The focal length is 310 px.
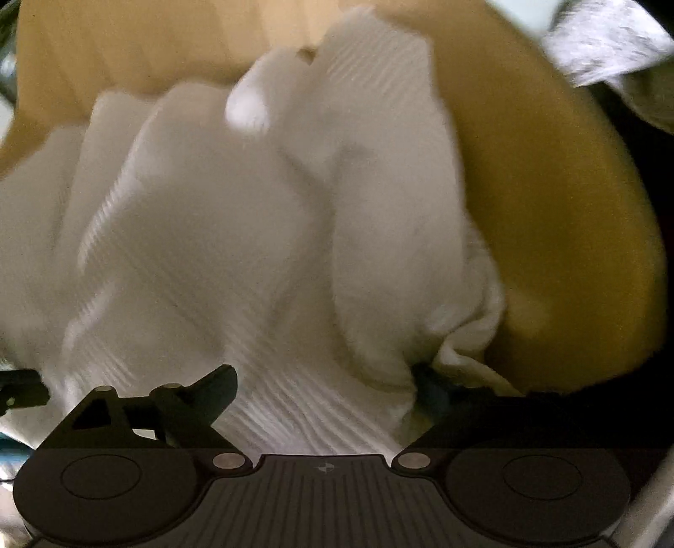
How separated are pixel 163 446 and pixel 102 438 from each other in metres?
0.016

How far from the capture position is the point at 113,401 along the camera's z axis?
0.244 feet

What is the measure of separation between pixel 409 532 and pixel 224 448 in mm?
41

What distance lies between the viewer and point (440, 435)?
0.064m

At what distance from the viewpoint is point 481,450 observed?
5.4cm

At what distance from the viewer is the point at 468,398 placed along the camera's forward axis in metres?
0.080

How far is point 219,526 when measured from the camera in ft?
0.123

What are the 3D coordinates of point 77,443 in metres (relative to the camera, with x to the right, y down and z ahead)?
(-0.054, 0.033, 0.049)

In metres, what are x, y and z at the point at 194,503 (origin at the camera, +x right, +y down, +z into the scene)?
(-0.021, 0.035, 0.041)

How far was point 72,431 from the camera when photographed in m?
0.053

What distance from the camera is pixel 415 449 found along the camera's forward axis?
0.060 metres

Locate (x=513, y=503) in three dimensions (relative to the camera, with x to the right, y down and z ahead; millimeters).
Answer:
(33, 36, 38)

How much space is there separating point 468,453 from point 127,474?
2.63 inches

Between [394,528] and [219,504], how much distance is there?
2.8 cm

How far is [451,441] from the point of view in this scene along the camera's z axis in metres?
0.061

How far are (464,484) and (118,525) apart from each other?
59 millimetres

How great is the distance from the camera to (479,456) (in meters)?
0.052

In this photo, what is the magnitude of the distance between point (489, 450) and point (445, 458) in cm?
1.0
